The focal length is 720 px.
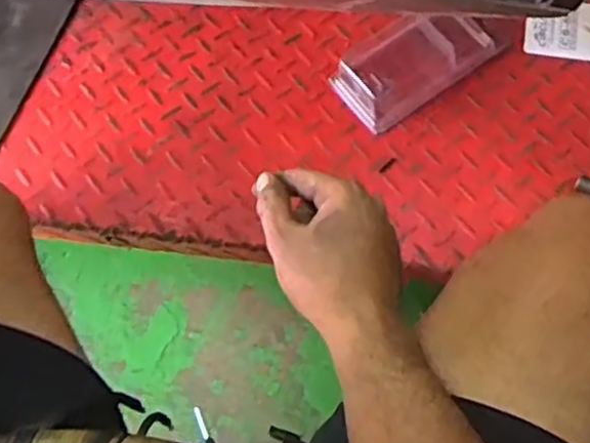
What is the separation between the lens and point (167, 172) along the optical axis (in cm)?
71.4

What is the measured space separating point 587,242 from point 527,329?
83 millimetres

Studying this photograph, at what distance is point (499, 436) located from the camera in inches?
15.39

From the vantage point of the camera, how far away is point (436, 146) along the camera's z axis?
694mm

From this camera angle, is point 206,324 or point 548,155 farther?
point 206,324

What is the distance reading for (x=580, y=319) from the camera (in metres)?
0.432

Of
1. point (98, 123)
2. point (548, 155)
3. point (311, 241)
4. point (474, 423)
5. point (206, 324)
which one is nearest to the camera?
point (474, 423)

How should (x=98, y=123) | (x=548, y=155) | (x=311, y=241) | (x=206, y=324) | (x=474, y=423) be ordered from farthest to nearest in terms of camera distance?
1. (x=206, y=324)
2. (x=98, y=123)
3. (x=548, y=155)
4. (x=311, y=241)
5. (x=474, y=423)

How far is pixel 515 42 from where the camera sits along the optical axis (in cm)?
72.0

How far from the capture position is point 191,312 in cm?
83.8

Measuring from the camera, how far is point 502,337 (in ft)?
1.453

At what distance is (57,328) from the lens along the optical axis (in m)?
0.518

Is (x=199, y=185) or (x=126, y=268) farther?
(x=126, y=268)

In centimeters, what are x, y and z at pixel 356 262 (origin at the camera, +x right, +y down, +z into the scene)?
(3.9, 2.5, 44.6)

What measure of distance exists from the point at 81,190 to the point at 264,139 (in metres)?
0.182

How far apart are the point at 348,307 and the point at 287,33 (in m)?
0.406

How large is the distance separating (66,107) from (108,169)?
0.288 ft

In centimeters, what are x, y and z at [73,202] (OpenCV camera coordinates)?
(-21.1, -1.9, 72.0)

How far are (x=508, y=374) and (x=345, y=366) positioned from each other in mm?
98

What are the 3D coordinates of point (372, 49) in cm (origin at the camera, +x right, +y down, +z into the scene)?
(7.8, -17.2, 71.4)

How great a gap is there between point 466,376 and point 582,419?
6.9 centimetres

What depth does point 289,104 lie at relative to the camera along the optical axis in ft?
2.369
